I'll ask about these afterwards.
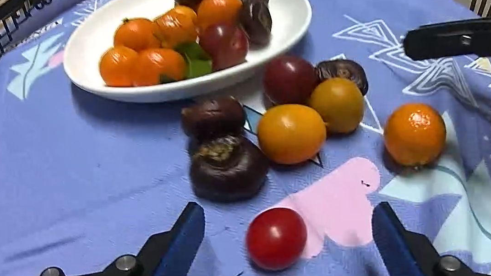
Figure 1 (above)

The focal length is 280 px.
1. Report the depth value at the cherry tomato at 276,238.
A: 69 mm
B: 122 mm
B: 122 mm
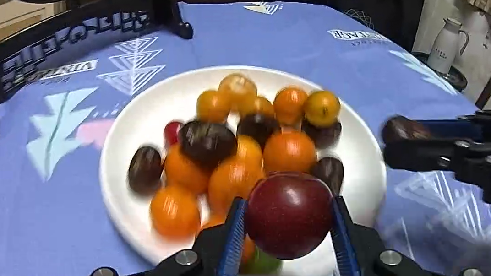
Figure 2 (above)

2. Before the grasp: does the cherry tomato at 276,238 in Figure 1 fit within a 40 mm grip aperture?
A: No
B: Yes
B: Yes
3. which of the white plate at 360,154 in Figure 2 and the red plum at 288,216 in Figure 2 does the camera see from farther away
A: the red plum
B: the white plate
B: the white plate
